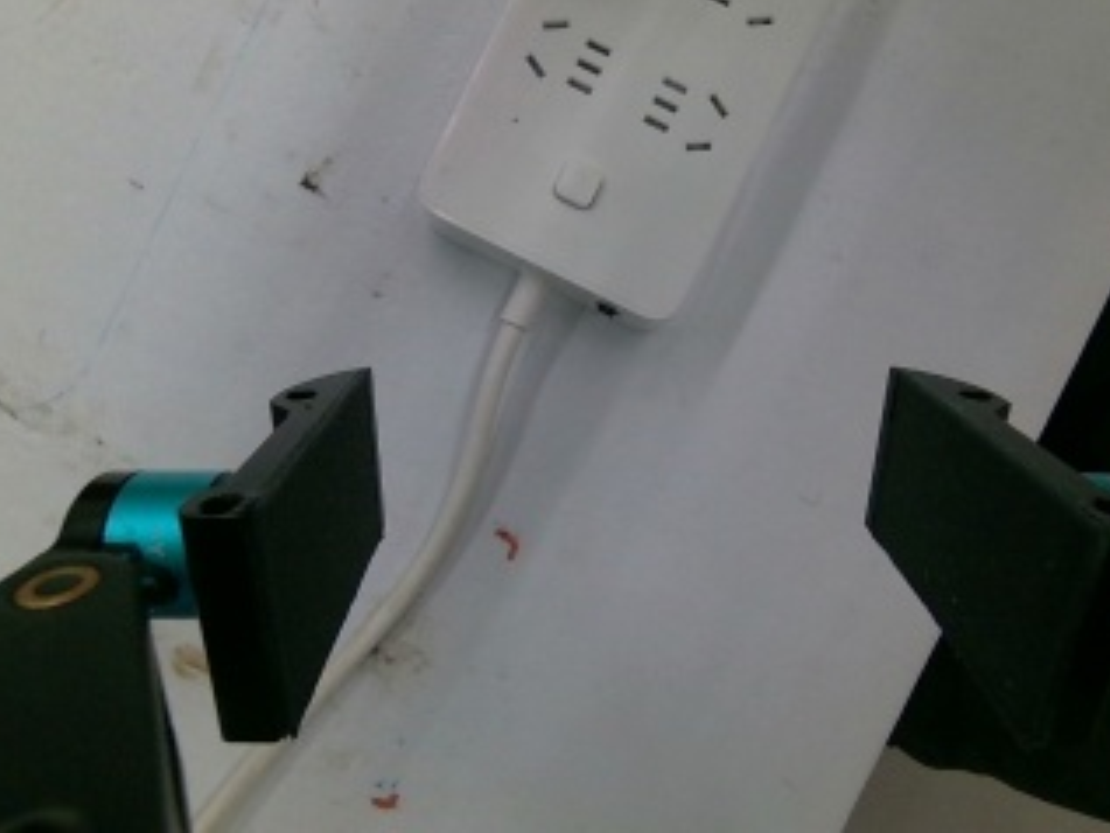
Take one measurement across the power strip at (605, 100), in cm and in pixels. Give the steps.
Actual span ≈ 8.5 cm
Endpoints: (489, 46), (749, 168)
Span in pixels = √((749 - 489)² + (168 - 46)²) = 287 px
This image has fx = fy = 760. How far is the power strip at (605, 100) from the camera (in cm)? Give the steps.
Depth = focal length × actual span / span in pixels = 760 × 8.5 / 287 = 22.5 cm
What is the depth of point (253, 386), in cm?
25.3
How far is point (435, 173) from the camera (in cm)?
22.4
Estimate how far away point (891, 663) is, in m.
0.258
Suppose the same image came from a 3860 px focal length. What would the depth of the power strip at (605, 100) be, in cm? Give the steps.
Depth = focal length × actual span / span in pixels = 3860 × 8.5 / 287 = 114.3 cm
